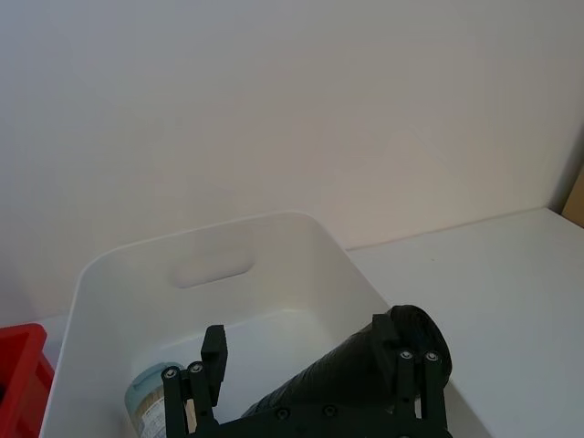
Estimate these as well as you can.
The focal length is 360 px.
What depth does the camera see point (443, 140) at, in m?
0.418 metres
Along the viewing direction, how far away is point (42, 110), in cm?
29.4 centimetres
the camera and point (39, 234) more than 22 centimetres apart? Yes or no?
Yes
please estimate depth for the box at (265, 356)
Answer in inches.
13.3 inches
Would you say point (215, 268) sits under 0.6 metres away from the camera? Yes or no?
Yes
